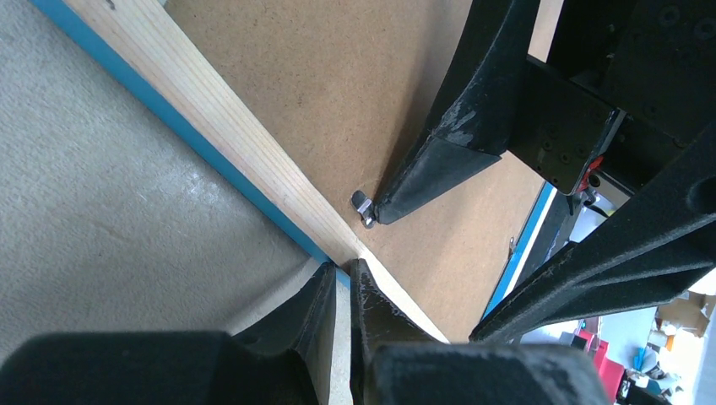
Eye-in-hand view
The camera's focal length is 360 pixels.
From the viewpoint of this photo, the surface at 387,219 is 16.9 cm away.
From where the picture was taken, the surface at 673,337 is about 238.3 cm away.
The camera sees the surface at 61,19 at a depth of 8.1 cm.
